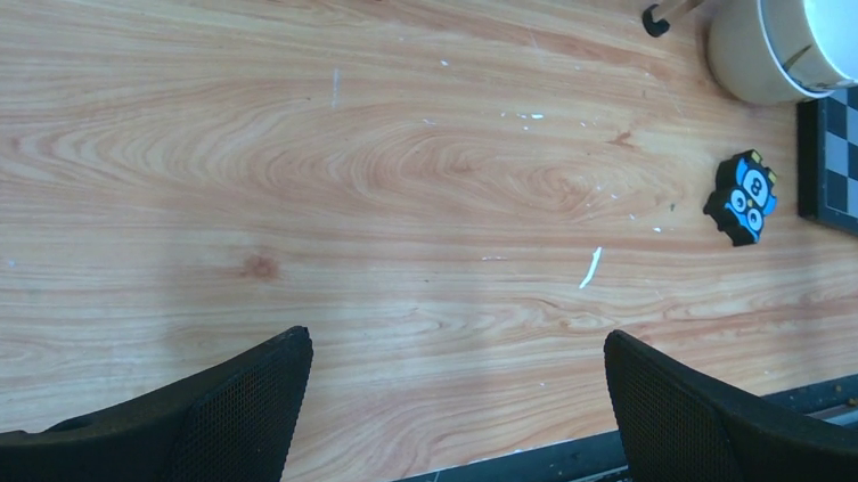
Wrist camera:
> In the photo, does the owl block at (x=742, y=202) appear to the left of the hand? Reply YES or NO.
NO
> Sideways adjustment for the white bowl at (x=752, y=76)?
219 mm right
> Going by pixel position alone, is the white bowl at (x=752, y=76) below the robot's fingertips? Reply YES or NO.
NO
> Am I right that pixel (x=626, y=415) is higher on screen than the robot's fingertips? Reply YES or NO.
NO
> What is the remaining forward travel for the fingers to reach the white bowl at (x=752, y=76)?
277 mm
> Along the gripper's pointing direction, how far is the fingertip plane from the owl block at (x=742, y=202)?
213 mm
